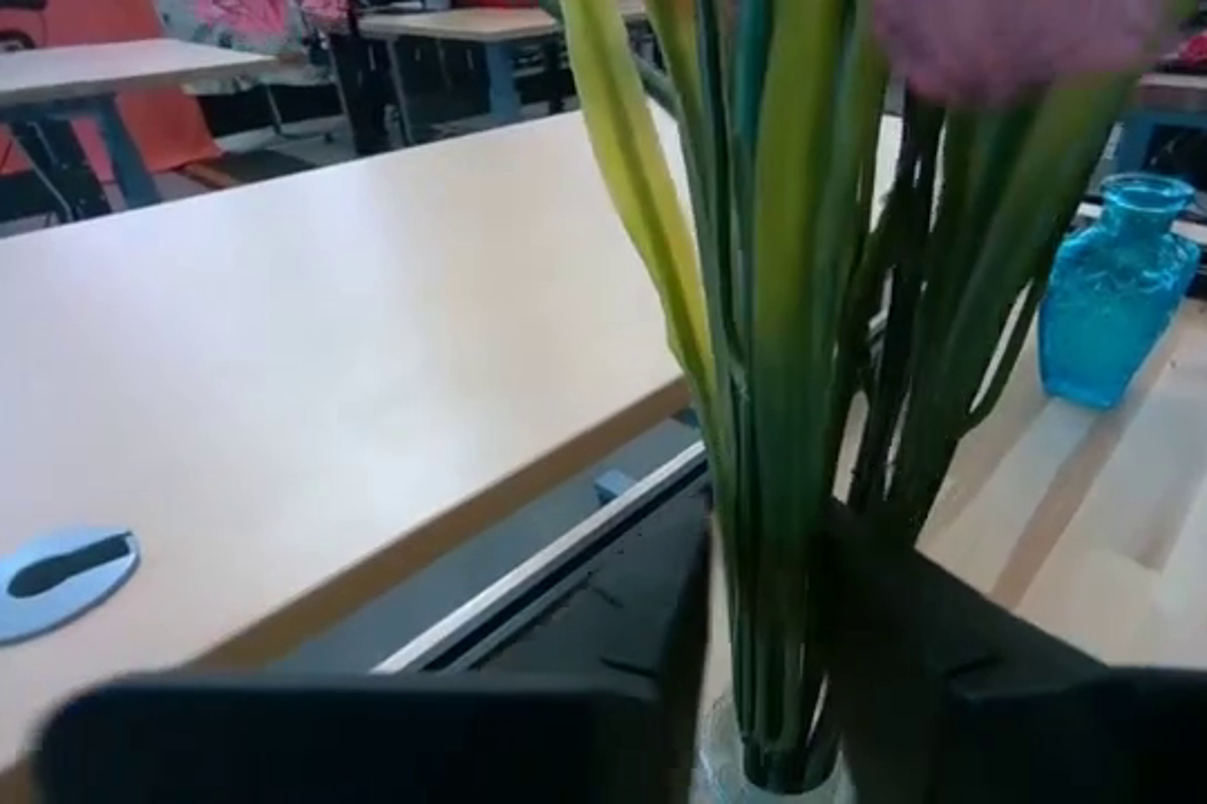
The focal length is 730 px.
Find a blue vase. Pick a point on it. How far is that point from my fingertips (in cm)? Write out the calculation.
Where the fingertips would meet: at (766, 534), depth ≈ 11.0 cm
Blue vase: at (1125, 266), depth ≈ 39.2 cm
Forward = object depth − fingertip depth = 39.2 − 11.0 = 28.2 cm
Right of the fingertips ≈ 22.2 cm
Down from the fingertips ≈ -9.6 cm
Total distance = √(forward² + right² + down²) = √(28.2² + 22.2² + (-9.6)²) = 37.2 cm
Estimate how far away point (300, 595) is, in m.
0.329
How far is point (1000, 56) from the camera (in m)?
0.071
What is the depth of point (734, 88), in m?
0.079
